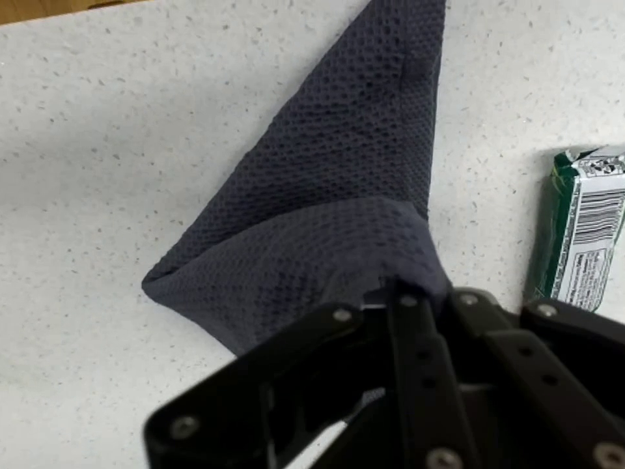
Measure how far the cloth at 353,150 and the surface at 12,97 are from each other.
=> 183 mm
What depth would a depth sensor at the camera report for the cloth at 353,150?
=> 247 mm
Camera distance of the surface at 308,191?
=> 257 mm
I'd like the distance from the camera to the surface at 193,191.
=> 281 mm
